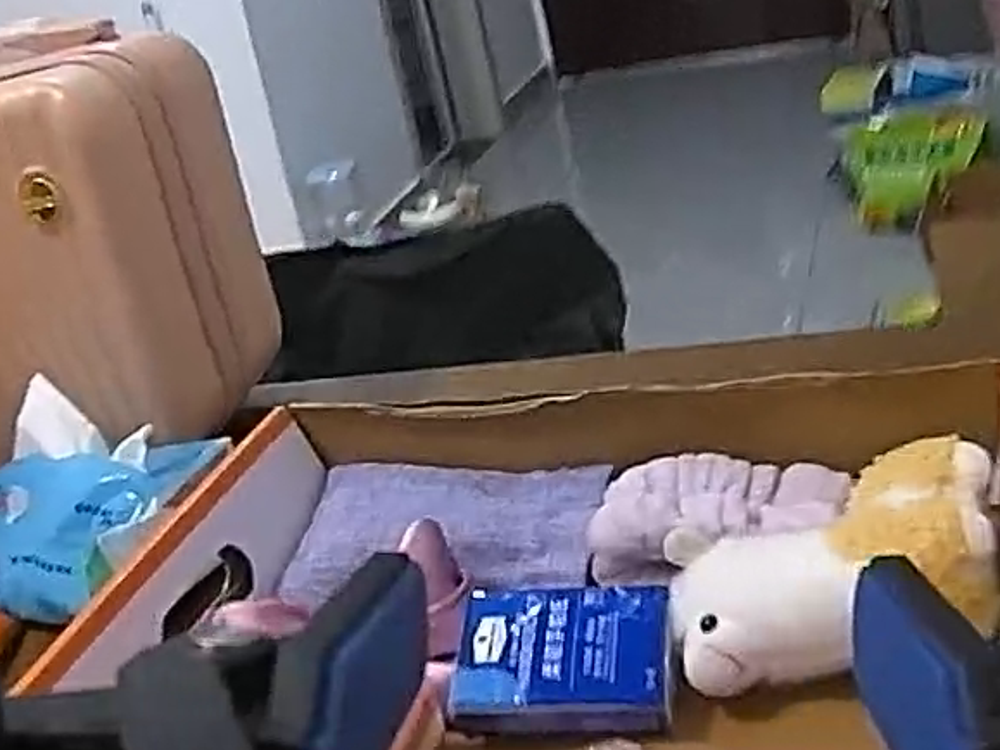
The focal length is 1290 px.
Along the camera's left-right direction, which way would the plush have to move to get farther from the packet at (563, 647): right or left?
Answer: right
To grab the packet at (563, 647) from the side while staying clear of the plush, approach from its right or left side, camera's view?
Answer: left
